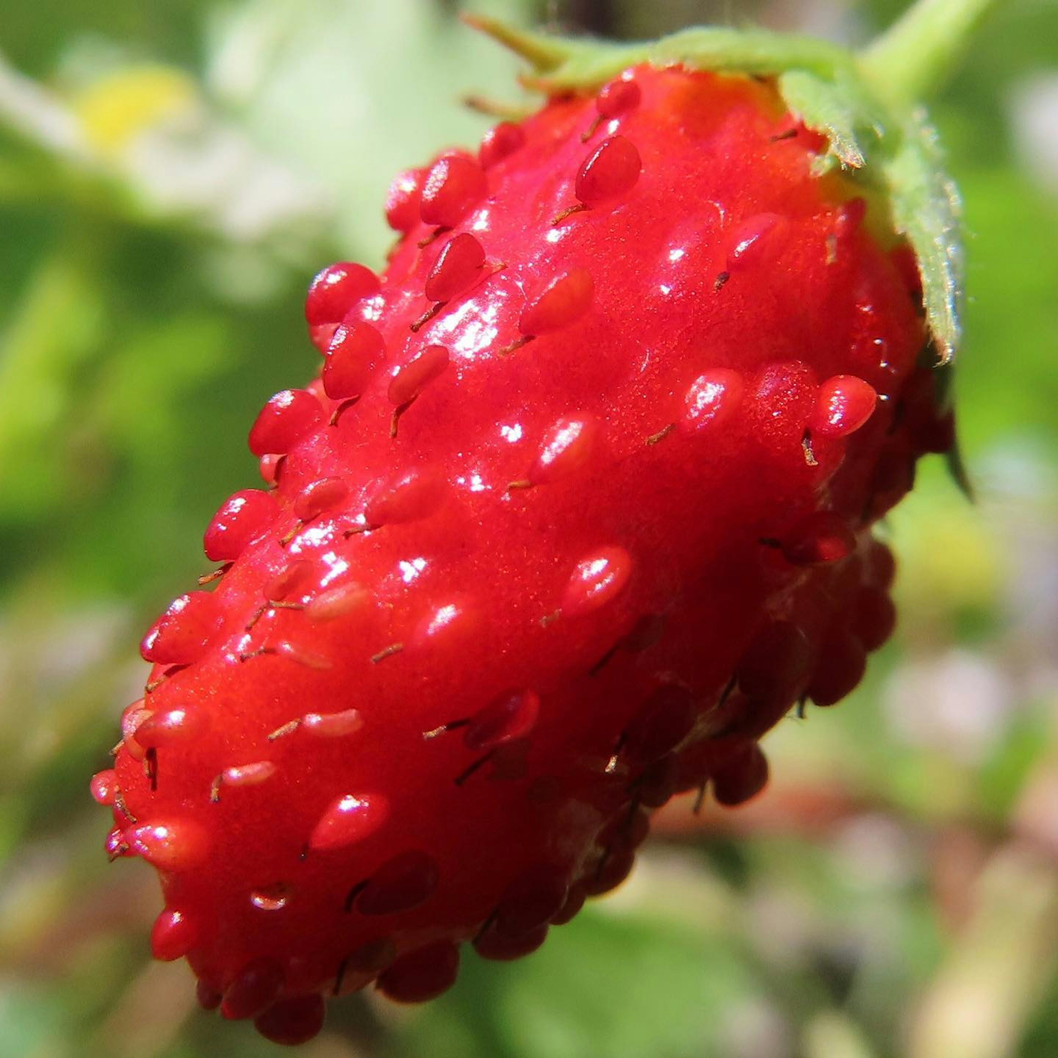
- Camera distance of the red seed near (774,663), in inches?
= 1.1
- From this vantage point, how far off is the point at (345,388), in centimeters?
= 2.8
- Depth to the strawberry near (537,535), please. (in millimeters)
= 27
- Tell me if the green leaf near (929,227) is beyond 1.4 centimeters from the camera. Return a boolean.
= true
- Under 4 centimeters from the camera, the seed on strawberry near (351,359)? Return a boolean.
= true
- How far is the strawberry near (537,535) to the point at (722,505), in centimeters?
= 0.3
